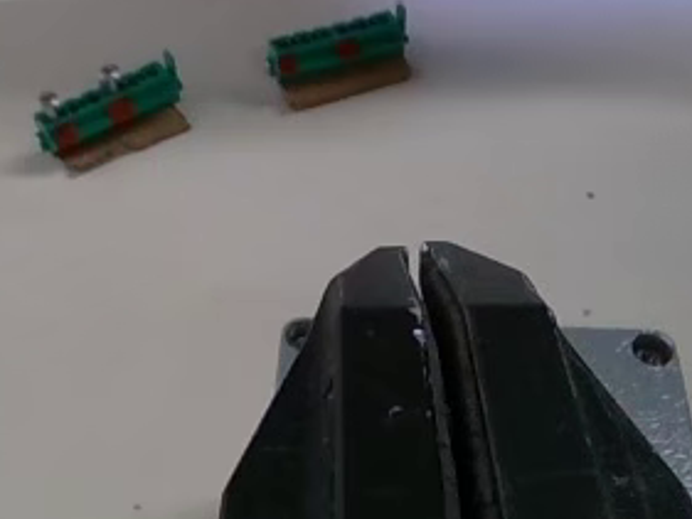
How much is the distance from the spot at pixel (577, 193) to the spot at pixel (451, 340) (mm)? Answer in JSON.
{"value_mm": 228}
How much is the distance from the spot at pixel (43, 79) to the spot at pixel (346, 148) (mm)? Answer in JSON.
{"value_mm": 110}
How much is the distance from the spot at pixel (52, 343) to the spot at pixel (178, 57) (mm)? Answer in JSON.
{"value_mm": 120}
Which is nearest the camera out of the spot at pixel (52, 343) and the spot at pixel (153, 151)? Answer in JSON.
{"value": "spot at pixel (52, 343)"}
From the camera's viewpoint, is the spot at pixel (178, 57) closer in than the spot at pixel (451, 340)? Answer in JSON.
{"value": false}
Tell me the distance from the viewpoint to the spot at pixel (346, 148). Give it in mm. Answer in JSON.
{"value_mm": 307}
